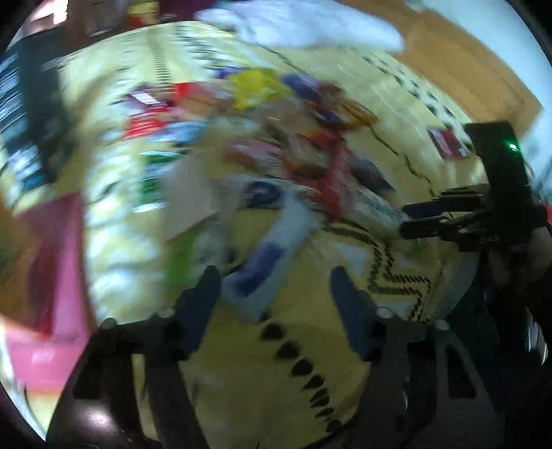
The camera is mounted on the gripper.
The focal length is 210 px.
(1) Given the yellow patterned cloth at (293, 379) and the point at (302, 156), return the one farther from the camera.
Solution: point at (302, 156)
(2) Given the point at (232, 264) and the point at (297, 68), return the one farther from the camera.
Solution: point at (297, 68)
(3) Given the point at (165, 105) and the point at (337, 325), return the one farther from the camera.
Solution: point at (165, 105)
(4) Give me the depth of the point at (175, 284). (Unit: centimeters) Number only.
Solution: 13.1
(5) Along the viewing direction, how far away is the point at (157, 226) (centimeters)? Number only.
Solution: 15.0
